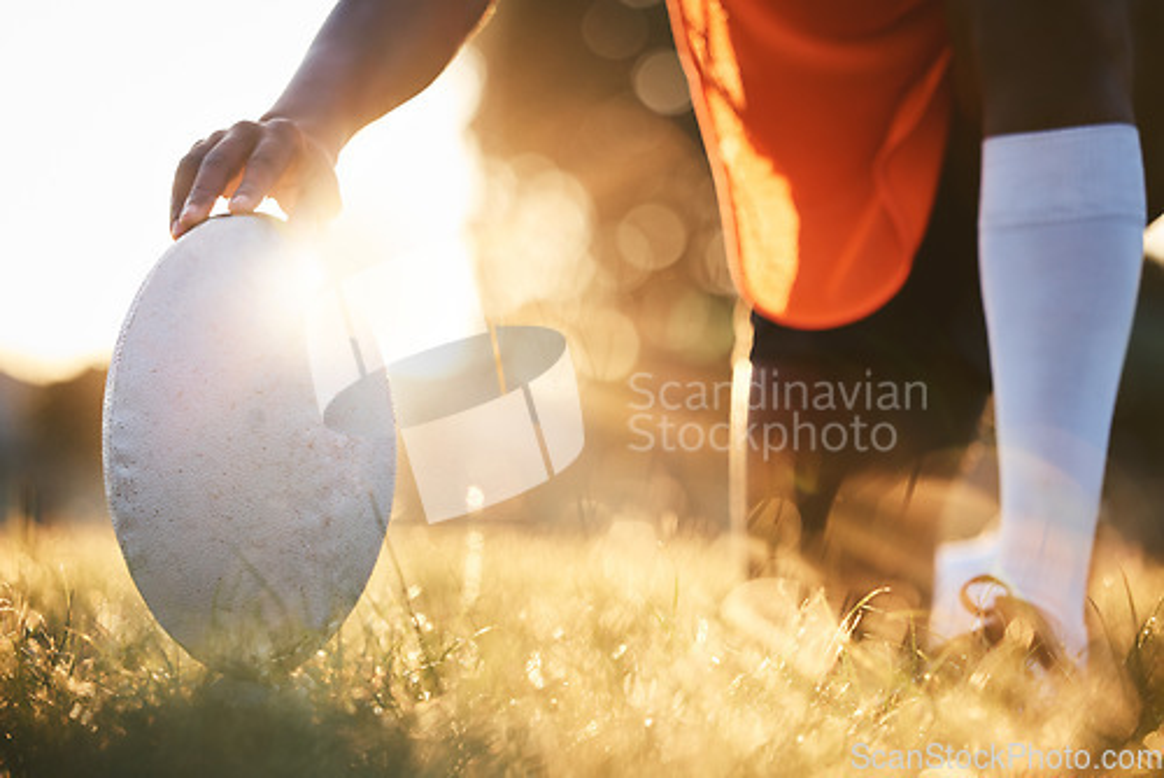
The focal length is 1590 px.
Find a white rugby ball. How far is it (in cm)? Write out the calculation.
Position in the image: (243, 455)
Edge pixels: (210, 222), (271, 669)
Apparent size = √((271 - 210)² + (669 - 222)²) = 451 px
Real size ≈ 29.6 cm
Depth = focal length × real size / apparent size = 1590 × 29.6 / 451 = 104.4 cm
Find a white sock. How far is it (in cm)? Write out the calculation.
Position in the image: (1055, 343)
Edge pixels: (1069, 129), (1069, 651)
Apparent size = 651 - 129 = 522 px
Real size ≈ 32.2 cm
Depth = focal length × real size / apparent size = 1590 × 32.2 / 522 = 98.1 cm
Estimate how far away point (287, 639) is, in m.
1.02
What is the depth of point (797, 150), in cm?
134.4
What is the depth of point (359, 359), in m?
1.15
